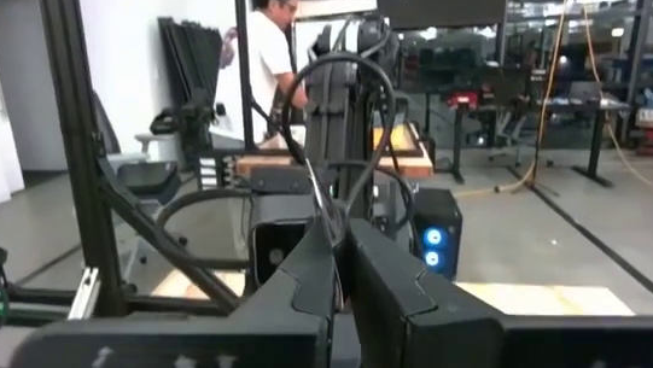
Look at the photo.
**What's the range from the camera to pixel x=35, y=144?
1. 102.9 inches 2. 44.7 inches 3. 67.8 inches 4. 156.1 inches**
4

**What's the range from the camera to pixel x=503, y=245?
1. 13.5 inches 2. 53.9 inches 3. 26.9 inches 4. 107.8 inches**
4

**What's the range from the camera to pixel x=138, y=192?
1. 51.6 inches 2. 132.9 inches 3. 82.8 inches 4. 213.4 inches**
3

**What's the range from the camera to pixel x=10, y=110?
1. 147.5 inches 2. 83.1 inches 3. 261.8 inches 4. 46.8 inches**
1

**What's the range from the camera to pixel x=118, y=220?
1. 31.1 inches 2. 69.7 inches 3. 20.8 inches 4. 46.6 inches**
3

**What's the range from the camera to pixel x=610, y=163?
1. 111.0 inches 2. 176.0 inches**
2

